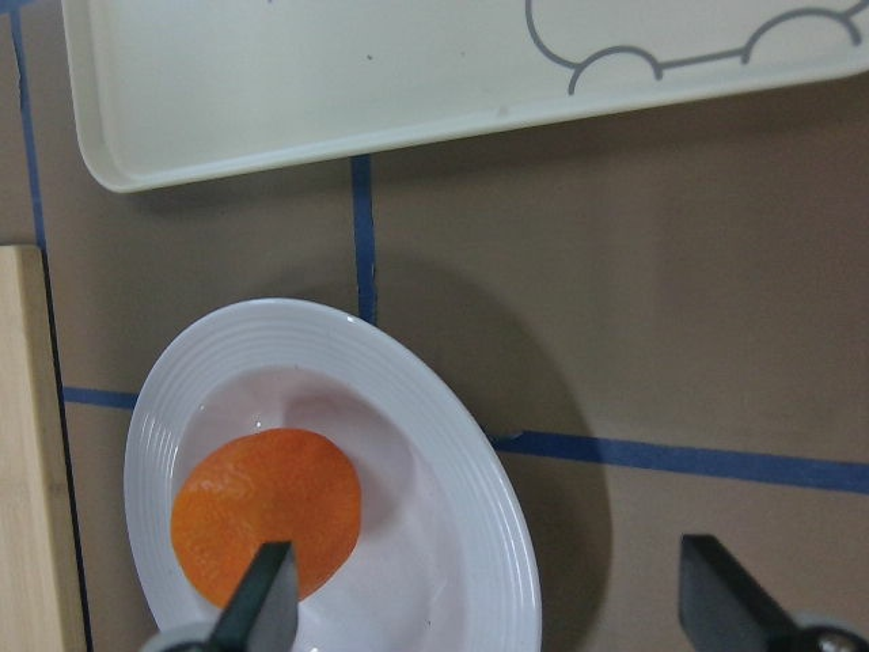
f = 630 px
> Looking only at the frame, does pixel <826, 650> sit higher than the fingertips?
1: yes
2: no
2
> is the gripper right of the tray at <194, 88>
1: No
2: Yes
2
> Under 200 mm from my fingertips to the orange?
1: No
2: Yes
2
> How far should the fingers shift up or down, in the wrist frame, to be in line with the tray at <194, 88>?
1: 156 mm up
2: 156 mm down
1
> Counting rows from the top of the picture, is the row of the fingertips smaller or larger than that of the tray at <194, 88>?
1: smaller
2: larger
2
